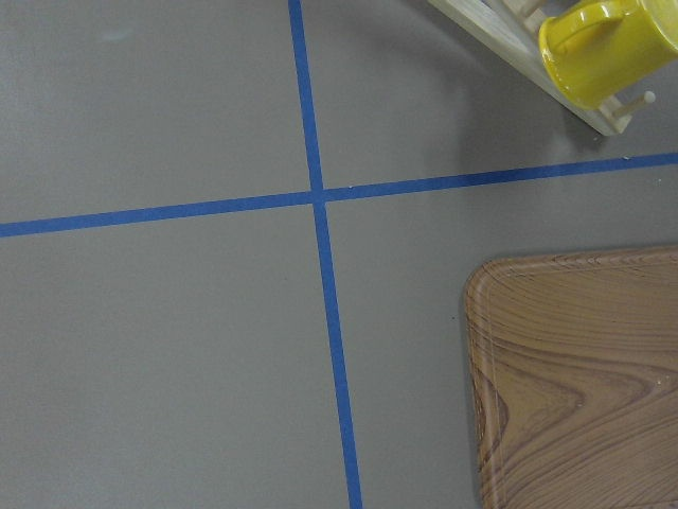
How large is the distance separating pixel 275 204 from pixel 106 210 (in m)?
0.13

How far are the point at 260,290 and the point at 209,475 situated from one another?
145 millimetres

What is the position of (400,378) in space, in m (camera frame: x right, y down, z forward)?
(0.049, 0.096, 0.389)

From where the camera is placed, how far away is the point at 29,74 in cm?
36.9

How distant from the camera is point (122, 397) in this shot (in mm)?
369

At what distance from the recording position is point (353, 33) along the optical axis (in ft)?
1.30

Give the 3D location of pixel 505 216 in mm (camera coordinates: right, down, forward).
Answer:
(137, -33, 403)

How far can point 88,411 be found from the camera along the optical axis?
36.6cm

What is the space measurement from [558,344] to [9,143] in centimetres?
44.8

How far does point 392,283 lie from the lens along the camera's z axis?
0.39 m

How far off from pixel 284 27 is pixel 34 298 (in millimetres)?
282

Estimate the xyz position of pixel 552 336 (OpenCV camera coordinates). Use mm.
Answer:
(168, 63, 387)

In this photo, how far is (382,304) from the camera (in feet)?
1.28

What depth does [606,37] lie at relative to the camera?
1.030 ft

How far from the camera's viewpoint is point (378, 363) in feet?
1.27

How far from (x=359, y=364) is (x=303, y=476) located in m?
0.10

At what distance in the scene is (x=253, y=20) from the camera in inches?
15.26

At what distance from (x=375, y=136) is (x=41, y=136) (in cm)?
25.4
